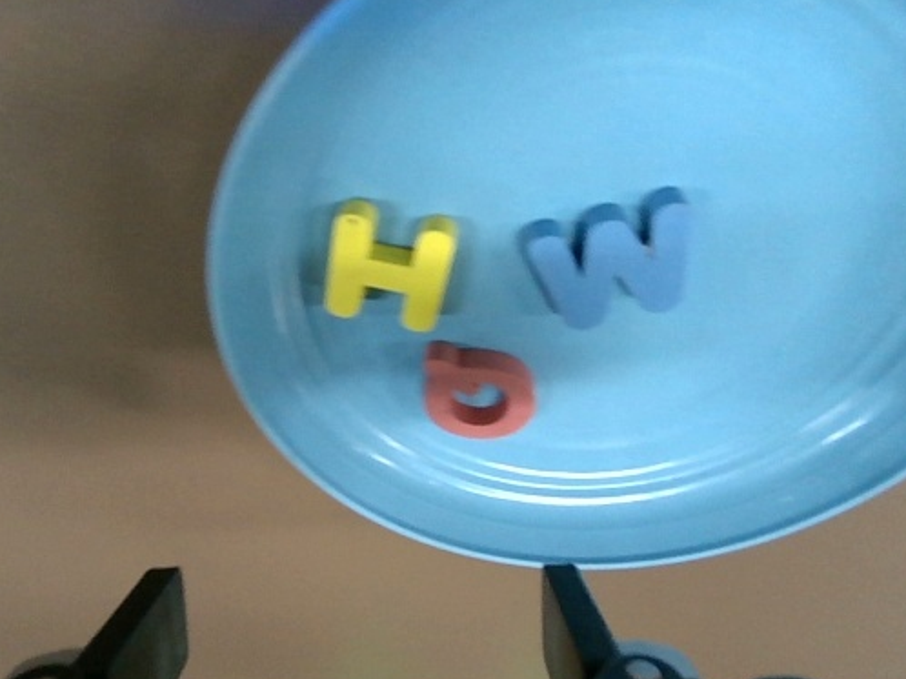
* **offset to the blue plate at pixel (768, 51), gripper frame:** right by 83 millimeters, up by 117 millimeters, back by 11 millimeters
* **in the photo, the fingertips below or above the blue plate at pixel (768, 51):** below
